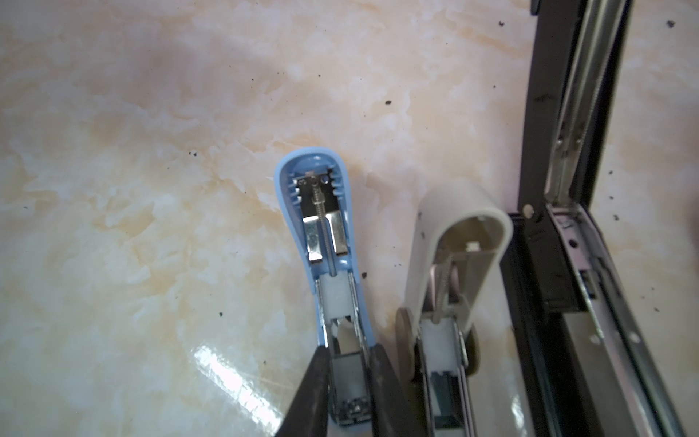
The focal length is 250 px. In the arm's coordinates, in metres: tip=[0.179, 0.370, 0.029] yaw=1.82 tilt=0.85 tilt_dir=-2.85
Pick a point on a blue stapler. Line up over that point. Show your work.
Blue stapler: pixel (314, 211)
Going straight down, the gripper lands at: (345, 357)
Error right in the image ≈ -0.012 m
Error up in the image ≈ 0.051 m
Image right, in the arm's axes = (cos(yaw), sin(yaw)) = (cos(1.82), sin(1.82)) = (-0.247, 0.969)
Image up, in the arm's axes = (-sin(yaw), cos(yaw)) = (-0.969, -0.247)
Move = error right × image right + error up × image up = -0.012 × (-0.247, 0.969) + 0.051 × (-0.969, -0.247) = (-0.046, -0.024) m
Target = tip + move = (0.179, 0.370) + (-0.046, -0.024) = (0.133, 0.346) m
Length of the move = √((-0.046)² + (-0.024)²) = 0.052 m
Already lined up (within 0.02 m)? 0.052 ≥ 0.02, so no
